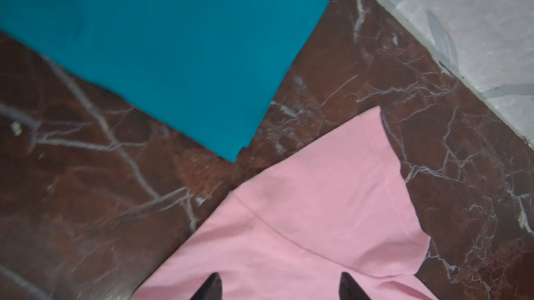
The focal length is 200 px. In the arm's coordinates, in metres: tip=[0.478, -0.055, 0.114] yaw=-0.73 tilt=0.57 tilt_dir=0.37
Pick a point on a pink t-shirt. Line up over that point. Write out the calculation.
Pink t-shirt: at (322, 218)
Where the gripper would land: (249, 234)
Error right in the image ≈ 0.080 m
Error up in the image ≈ 0.008 m
Image right, in the arm's axes = (cos(yaw), sin(yaw)) = (cos(-0.73), sin(-0.73)) = (0.745, -0.667)
Image up, in the arm's axes = (-sin(yaw), cos(yaw)) = (0.667, 0.745)
Move = error right · image right + error up · image up = 0.080 · (0.745, -0.667) + 0.008 · (0.667, 0.745) = (0.065, -0.047) m
New position = tip + move = (0.478, -0.055) + (0.065, -0.047) = (0.543, -0.102) m
Length of the move = √(0.065² + (-0.047)²) = 0.080 m
Lined up already (within 0.02 m)? 0.080 ≥ 0.02, so no
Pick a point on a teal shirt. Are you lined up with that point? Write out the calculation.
Teal shirt: at (195, 59)
Where the gripper would land: (249, 234)
Error right in the image ≈ -0.045 m
Error up in the image ≈ 0.136 m
Image right, in the arm's axes = (cos(yaw), sin(yaw)) = (cos(-0.73), sin(-0.73)) = (0.745, -0.667)
Image up, in the arm's axes = (-sin(yaw), cos(yaw)) = (0.667, 0.745)
Move = error right · image right + error up · image up = -0.045 · (0.745, -0.667) + 0.136 · (0.667, 0.745) = (0.057, 0.131) m
New position = tip + move = (0.478, -0.055) + (0.057, 0.131) = (0.535, 0.076) m
Length of the move = √(0.057² + 0.131²) = 0.143 m
Lined up (within 0.02 m)? 0.143 ≥ 0.02, so no
